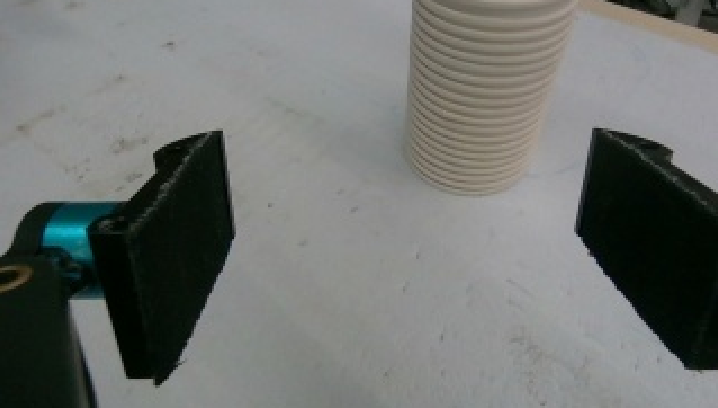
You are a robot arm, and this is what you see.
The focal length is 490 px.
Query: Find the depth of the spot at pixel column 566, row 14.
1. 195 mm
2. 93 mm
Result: 1.
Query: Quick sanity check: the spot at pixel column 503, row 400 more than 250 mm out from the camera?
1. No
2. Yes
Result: 1.
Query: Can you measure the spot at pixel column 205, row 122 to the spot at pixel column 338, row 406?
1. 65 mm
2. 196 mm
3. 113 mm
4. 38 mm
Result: 2.
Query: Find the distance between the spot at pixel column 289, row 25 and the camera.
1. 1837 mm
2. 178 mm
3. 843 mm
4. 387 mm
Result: 4.
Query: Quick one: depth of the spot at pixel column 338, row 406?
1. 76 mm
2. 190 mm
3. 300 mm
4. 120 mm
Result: 2.
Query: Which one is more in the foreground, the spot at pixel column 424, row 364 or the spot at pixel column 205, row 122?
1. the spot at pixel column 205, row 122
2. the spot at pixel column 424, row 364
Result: 2.
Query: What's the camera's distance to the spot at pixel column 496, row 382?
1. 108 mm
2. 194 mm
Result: 2.
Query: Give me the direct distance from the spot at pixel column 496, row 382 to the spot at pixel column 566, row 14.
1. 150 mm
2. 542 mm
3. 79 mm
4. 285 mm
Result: 1.
